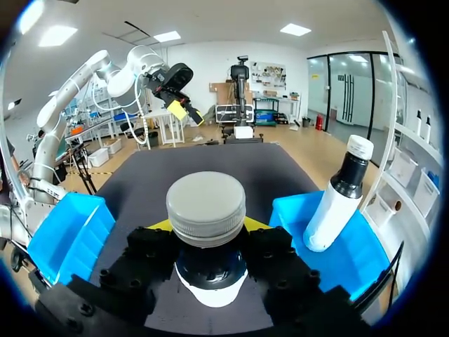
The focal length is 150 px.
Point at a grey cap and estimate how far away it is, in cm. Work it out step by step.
Pixel: (206, 203)
Endpoints: (167, 211), (246, 207)
Apparent size = sqrt((246 - 167)^2 + (211 - 207)^2) = 79 px
Actual size: about 4.2 cm
Depth = focal length * actual size / apparent size = 150 * 4.2 / 79 = 8.0 cm
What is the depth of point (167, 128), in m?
3.083
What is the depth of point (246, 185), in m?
0.390
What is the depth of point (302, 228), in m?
0.240
